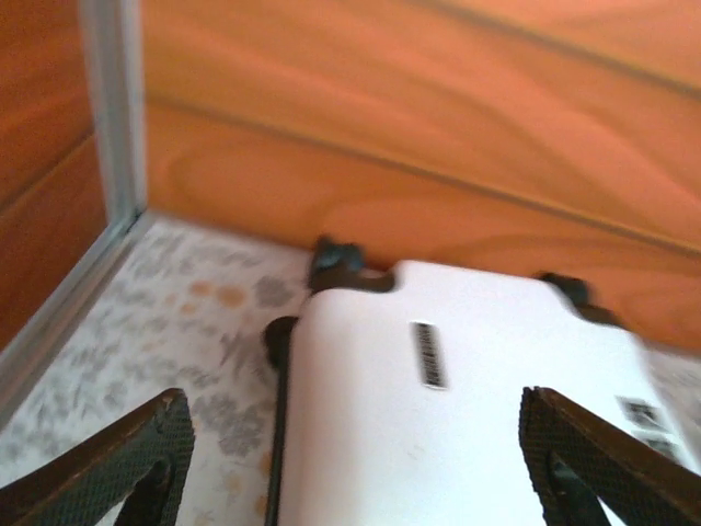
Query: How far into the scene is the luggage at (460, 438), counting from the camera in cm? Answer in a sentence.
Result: By my estimate, the luggage at (460, 438) is 26.7 cm from the camera.
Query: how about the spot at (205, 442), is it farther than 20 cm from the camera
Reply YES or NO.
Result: YES
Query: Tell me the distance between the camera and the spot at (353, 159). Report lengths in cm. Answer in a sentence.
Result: By my estimate, the spot at (353, 159) is 60.6 cm from the camera.
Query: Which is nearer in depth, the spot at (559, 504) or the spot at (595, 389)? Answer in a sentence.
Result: The nearer to the camera, of the spot at (559, 504) and the spot at (595, 389), is the spot at (559, 504).
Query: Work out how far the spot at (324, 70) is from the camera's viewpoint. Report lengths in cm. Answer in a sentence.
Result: The spot at (324, 70) has a depth from the camera of 53.2 cm.
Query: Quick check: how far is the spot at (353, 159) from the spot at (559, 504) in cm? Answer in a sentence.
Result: The segment joining the spot at (353, 159) and the spot at (559, 504) has a length of 56.1 cm.
